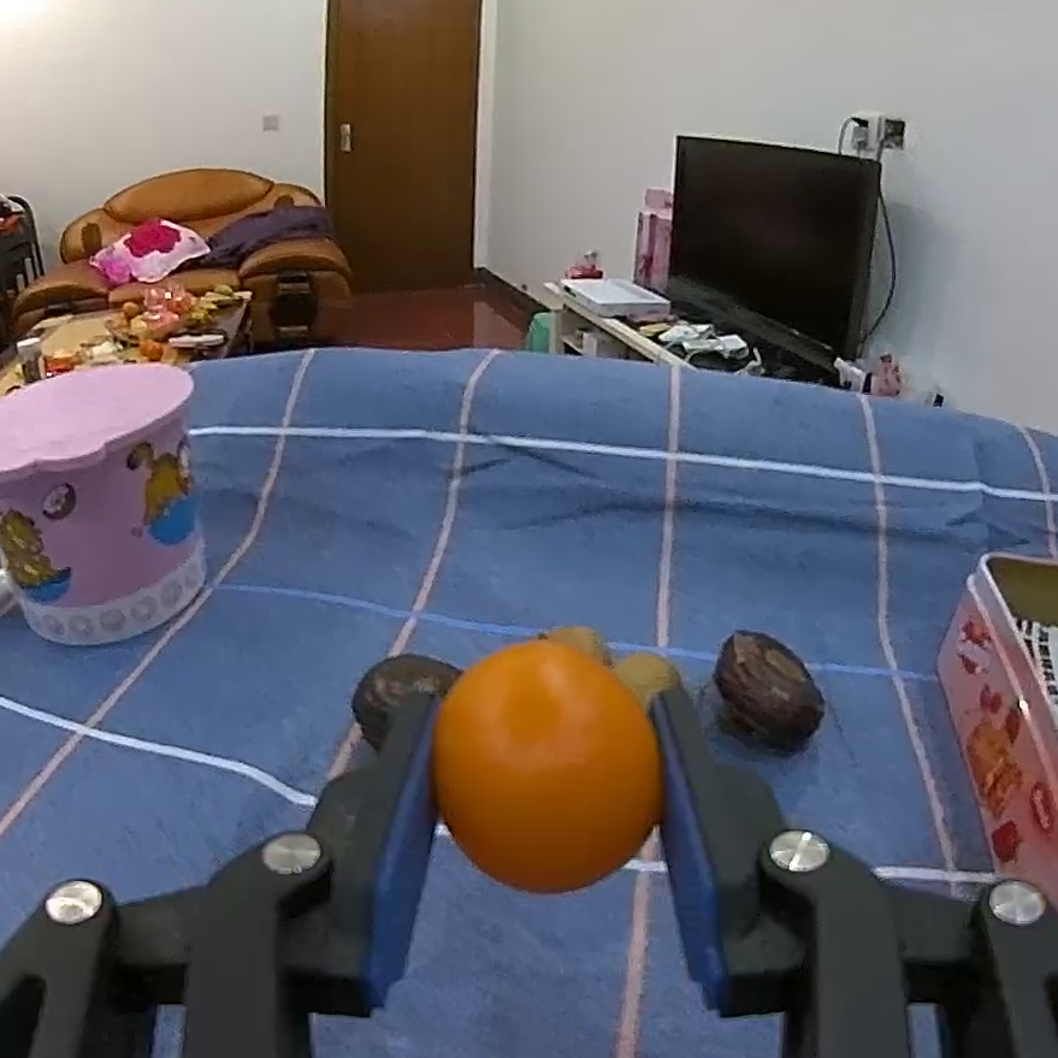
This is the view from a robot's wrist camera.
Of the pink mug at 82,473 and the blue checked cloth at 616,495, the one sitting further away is the blue checked cloth.
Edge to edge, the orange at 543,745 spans 3.3cm.
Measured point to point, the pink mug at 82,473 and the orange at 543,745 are 19.6cm apart.
